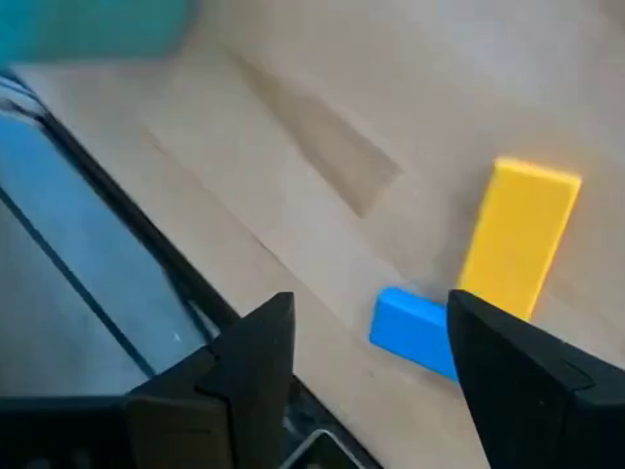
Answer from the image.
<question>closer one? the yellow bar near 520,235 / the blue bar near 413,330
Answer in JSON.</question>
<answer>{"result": "yellow bar"}</answer>
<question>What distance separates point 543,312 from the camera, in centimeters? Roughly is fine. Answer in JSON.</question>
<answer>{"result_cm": 16}</answer>
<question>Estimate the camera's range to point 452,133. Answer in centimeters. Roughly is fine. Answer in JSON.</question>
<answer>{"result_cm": 16}</answer>
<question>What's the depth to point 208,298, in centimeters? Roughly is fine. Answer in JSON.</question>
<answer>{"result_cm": 26}</answer>
